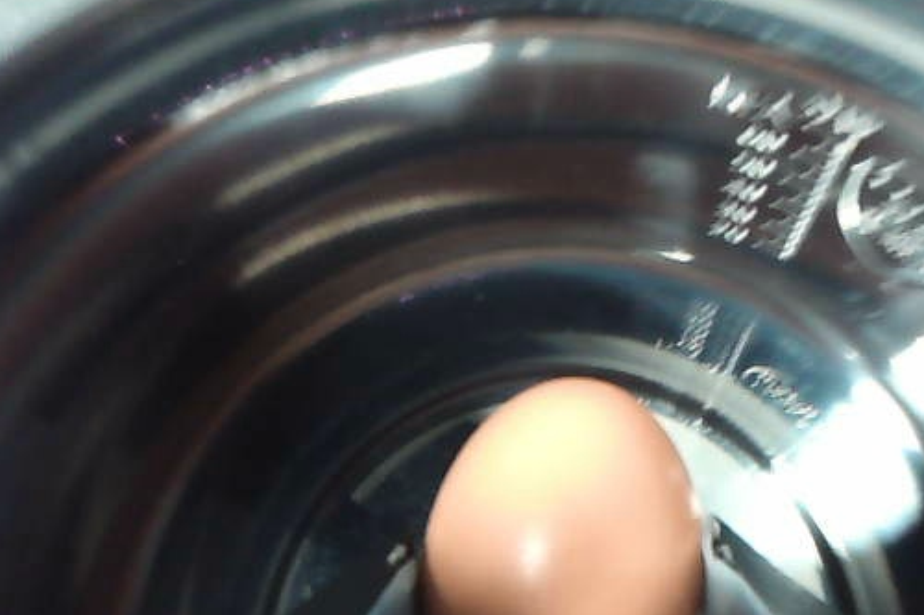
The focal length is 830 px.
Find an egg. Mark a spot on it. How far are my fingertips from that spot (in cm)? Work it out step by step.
Where the fingertips would meet: pixel (560, 543), depth ≈ 13.4 cm
Egg: pixel (560, 575), depth ≈ 10.3 cm
Ahead = object depth − fingertip depth = 10.3 − 13.4 = -3.1 cm
Right of the fingertips ≈ 0.0 cm
Down from the fingertips ≈ -0.2 cm
Total distance = √(ahead² + right² + down²) = √((-3.1)² + 0.0² + (-0.2)²) = 3.1 cm
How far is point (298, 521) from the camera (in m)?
0.206
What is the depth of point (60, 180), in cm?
14.1
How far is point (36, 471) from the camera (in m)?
0.153
